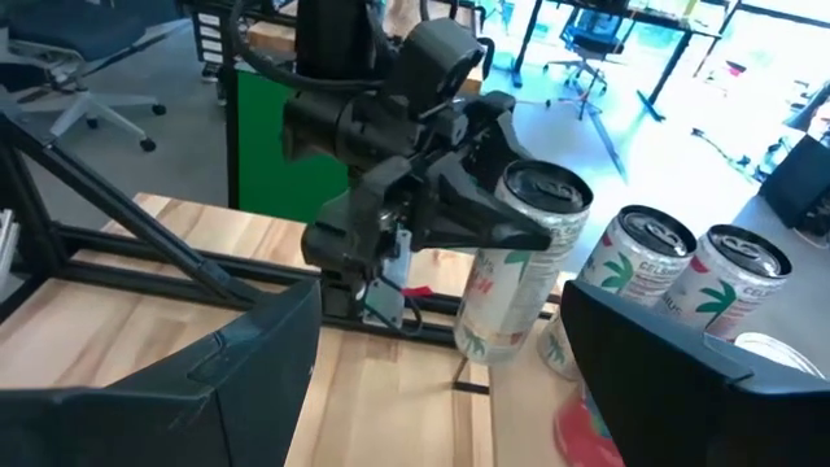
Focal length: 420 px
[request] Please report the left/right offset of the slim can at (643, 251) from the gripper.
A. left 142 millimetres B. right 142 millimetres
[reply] B
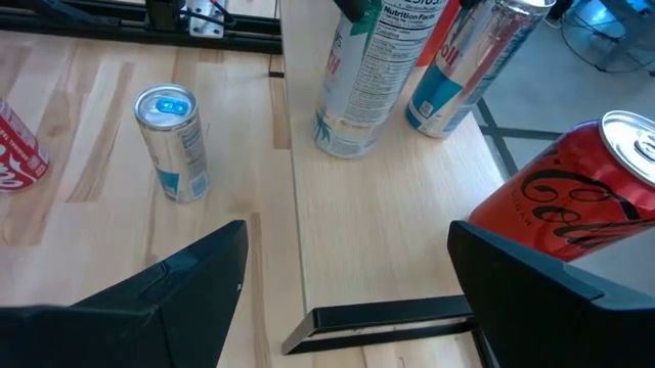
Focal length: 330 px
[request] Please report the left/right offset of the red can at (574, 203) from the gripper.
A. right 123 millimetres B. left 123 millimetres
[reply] A
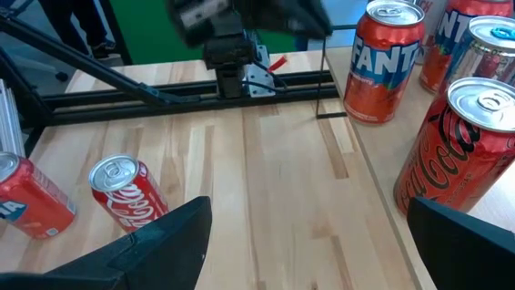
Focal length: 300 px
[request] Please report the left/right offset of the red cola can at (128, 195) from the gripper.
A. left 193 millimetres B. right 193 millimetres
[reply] A
